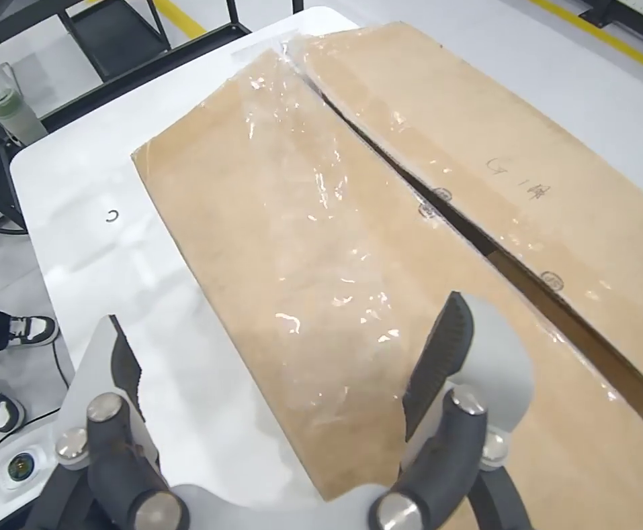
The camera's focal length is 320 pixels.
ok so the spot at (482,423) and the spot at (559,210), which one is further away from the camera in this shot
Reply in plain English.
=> That would be the spot at (559,210).
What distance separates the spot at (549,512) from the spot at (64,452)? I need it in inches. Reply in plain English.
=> Around 6.0 inches, point to point.
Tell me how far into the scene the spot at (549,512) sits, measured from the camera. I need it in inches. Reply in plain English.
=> It's about 4.3 inches away.
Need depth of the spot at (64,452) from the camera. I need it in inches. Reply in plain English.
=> That's 2.7 inches.
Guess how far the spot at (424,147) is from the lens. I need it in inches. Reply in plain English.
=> About 7.4 inches.
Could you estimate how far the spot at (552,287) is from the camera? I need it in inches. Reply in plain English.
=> Somewhere near 5.6 inches.
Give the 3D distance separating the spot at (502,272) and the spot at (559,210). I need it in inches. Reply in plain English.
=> About 2.1 inches apart.
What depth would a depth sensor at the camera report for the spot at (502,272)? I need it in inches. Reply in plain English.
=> Around 6.0 inches.
